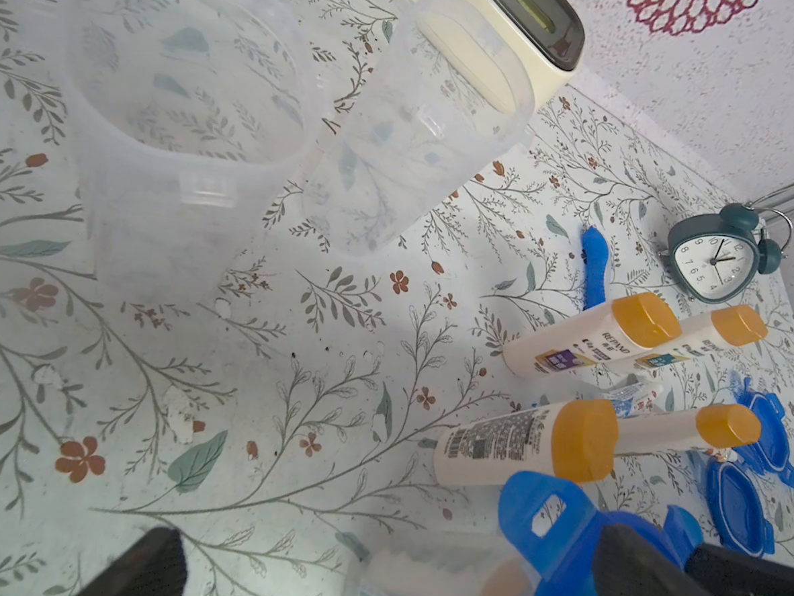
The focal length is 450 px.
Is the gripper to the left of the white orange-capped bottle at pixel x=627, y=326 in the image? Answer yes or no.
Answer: Yes.
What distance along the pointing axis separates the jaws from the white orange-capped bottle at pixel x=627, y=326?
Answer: About 181 mm.
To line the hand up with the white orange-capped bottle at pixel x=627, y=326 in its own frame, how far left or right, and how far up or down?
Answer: 142 mm right / 57 mm down.
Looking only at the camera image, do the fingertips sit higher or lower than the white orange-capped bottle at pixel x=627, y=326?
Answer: Lower.
